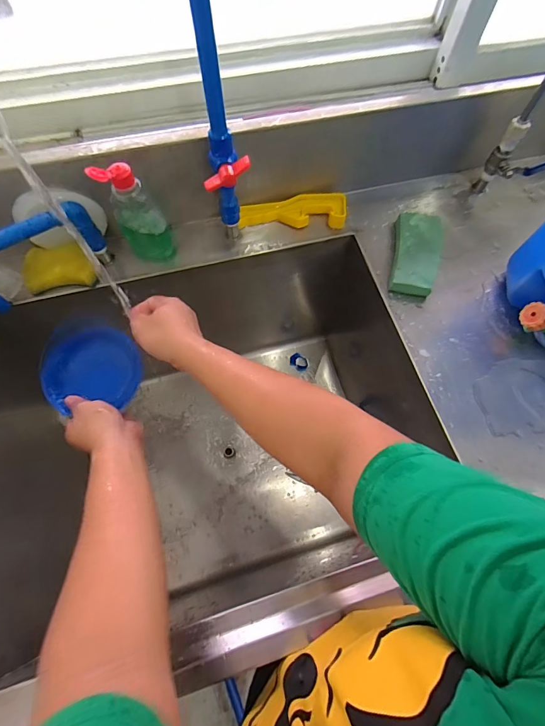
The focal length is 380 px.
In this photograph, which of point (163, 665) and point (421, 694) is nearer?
point (421, 694)

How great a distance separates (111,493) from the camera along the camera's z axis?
37.8 centimetres

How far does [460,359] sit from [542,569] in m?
0.409

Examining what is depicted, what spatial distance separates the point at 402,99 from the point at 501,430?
1.605 feet

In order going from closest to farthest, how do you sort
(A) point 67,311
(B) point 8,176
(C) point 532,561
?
(C) point 532,561 < (B) point 8,176 < (A) point 67,311

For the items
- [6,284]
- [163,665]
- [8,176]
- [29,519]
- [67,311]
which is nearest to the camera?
[163,665]

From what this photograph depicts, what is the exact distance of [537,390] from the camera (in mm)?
520

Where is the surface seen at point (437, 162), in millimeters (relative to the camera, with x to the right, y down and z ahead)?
(294, -357, 642)

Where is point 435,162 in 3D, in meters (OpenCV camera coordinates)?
(0.289, -0.356, 0.642)

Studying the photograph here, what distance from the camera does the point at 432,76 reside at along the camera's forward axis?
0.576 m

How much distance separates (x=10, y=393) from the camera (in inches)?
24.61

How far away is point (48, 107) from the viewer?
1.637 ft

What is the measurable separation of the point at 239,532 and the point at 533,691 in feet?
2.323

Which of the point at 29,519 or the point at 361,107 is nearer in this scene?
the point at 361,107

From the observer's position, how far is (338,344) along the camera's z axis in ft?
3.088

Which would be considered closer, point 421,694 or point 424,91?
point 421,694

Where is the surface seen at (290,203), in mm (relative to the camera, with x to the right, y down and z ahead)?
(31, -266, 614)

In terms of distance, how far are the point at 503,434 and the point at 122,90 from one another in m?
0.694

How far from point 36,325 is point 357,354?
65.0 cm

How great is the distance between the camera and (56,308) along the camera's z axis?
2.234ft

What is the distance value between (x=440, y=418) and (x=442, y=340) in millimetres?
120

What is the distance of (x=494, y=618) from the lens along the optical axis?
0.176m

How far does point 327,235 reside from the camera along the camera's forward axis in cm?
62.9
